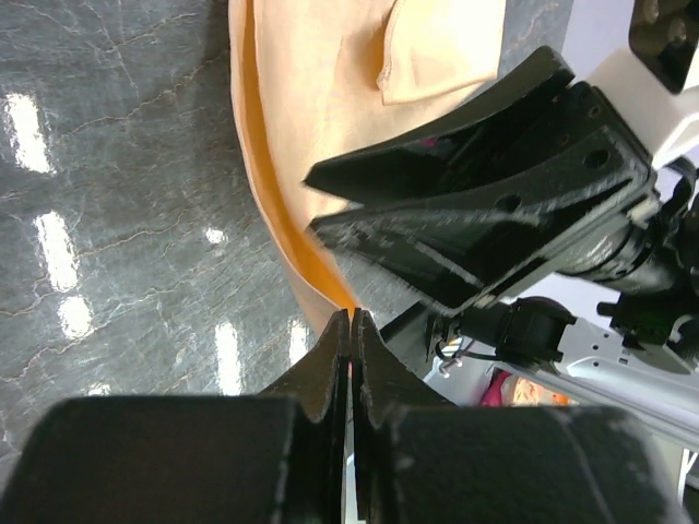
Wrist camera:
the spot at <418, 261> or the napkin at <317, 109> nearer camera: the spot at <418, 261>
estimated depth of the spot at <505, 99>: 18 centimeters
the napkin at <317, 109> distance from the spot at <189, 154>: 9 centimeters
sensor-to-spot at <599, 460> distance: 3 centimeters
